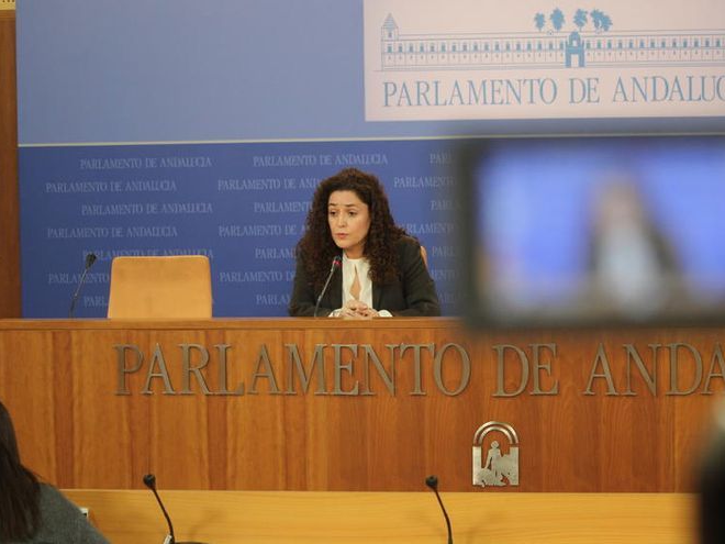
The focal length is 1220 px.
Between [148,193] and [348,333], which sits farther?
[148,193]

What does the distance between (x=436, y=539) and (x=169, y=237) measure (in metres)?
3.80

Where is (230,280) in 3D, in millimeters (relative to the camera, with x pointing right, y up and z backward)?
(-721, -48, -6678)

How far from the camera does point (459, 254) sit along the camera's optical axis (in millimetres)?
1844

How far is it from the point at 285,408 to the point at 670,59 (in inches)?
153

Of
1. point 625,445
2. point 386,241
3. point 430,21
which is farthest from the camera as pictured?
point 430,21

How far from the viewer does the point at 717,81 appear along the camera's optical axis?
20.8ft

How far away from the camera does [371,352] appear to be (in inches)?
129

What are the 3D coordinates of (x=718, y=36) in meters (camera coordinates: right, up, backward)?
(1.87, 1.24, -6.34)

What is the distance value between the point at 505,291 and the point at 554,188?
18 cm

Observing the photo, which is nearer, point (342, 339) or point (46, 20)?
point (342, 339)

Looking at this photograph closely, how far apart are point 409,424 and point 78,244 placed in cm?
392

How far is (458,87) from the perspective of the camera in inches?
254

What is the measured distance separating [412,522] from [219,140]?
12.4 feet

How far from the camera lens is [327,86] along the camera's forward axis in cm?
654

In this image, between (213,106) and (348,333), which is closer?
(348,333)

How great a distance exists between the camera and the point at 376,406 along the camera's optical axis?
10.7 ft

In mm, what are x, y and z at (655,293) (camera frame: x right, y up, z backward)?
(424, -32, -1750)

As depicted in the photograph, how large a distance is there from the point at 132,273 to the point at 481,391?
2.29 metres

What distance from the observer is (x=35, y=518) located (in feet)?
8.72

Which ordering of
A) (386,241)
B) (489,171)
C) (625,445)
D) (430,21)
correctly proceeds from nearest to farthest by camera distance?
(489,171)
(625,445)
(386,241)
(430,21)

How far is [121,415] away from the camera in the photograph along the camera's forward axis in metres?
3.35

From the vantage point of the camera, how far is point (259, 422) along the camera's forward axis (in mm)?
3305
